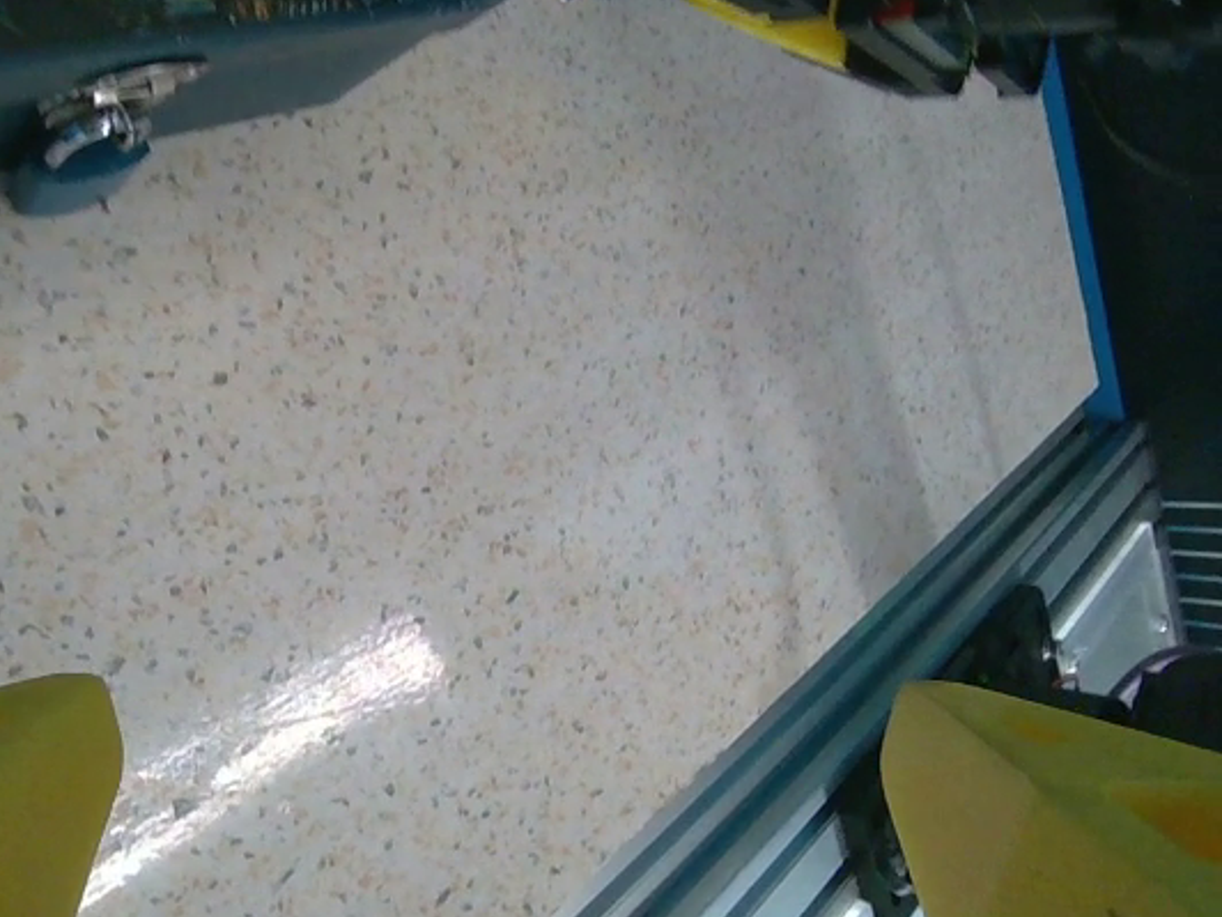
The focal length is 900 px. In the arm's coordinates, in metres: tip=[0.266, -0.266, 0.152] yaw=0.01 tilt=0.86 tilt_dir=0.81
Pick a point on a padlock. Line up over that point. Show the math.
Padlock: pixel (99, 109)
Where the gripper would land: (113, 595)
Gap right in the image ≈ -0.020 m
Gap up in the image ≈ 0.093 m
Image right, in the arm's axes = (cos(yaw), sin(yaw)) = (cos(0.01), sin(0.01)) = (1.000, 0.010)
Image up, in the arm's axes = (-sin(yaw), cos(yaw)) = (-0.010, 1.000)
Move = gap right × image right + gap up × image up = -0.020 × (1.000, 0.010) + 0.093 × (-0.010, 1.000) = (-0.021, 0.093) m
Goal = tip + move = (0.266, -0.266) + (-0.021, 0.093) = (0.245, -0.173) m
Distance to move = √((-0.021)² + 0.093²) = 0.095 m
Lined up before the move (within 0.02 m)? 0.095 ≥ 0.02, so no
